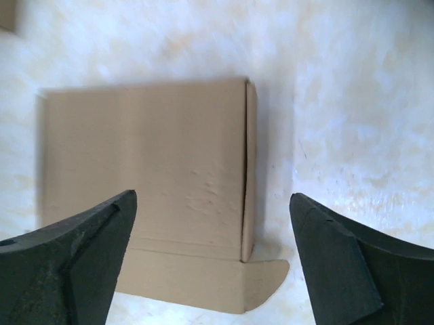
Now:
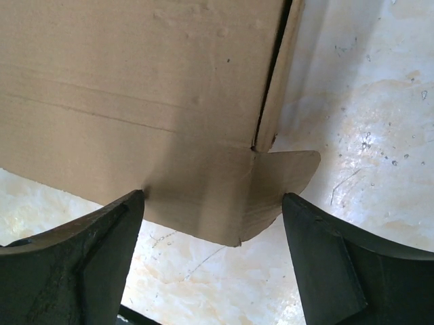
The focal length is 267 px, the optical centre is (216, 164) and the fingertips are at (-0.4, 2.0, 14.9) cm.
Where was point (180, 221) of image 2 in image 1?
[205, 301]
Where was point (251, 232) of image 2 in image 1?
[251, 305]
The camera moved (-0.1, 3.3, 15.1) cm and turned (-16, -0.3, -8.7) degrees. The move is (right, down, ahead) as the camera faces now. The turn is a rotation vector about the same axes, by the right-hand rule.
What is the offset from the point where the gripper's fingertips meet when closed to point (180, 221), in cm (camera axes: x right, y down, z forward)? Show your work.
Same point in image 1: (205, 301)
Lens distortion: too large to triangulate
Depth: about 14.8 cm
Right of the camera = (x - centre x) * depth / focal length = (180 - 216) * 14.8 / 267 = -2.0 cm
Down from the camera = (y - centre y) * depth / focal length = (221 - 164) * 14.8 / 267 = 3.2 cm
From the fingertips = (right, down, depth) - fingertips = (-2.0, 3.2, 14.8) - (-0.4, 2.0, 14.9) = (-1.6, 1.2, -0.1) cm
If I closed now, would that point be between the fingertips? yes
